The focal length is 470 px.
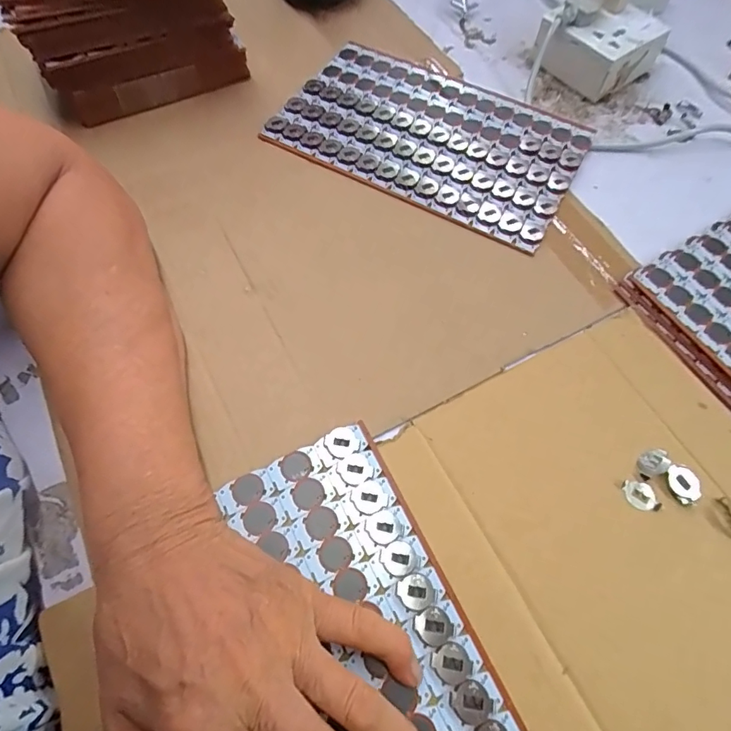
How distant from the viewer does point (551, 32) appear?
0.443 metres

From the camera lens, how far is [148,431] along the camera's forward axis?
0.238m

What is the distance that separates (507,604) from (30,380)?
32.0cm

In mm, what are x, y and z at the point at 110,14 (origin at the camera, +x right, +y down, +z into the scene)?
(-187, -257, 346)

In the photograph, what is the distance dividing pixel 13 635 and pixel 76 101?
0.386 m

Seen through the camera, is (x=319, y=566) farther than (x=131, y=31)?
No

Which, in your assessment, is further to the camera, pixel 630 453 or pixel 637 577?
pixel 630 453

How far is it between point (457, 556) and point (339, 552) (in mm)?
65

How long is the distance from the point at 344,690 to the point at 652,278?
1.078 ft

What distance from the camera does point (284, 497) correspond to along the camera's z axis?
0.272 meters

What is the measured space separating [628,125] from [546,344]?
262 mm

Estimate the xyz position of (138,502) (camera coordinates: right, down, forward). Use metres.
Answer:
(-0.107, 0.065, 0.223)

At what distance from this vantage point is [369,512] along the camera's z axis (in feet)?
0.875

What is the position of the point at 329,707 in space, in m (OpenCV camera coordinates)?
(-0.015, 0.141, 0.195)

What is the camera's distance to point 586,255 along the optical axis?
1.191ft

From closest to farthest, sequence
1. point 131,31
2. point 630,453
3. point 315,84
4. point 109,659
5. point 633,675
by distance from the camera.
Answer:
point 109,659
point 633,675
point 630,453
point 131,31
point 315,84

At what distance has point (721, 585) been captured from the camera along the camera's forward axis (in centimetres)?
25.9

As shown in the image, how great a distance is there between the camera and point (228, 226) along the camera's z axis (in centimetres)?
36.5

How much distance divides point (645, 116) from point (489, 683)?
0.484m

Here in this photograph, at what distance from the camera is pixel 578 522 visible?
27.3 centimetres

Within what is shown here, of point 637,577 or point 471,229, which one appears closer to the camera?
point 637,577

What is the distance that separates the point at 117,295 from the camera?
0.876 feet

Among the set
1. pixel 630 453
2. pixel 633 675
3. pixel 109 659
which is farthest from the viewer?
pixel 630 453
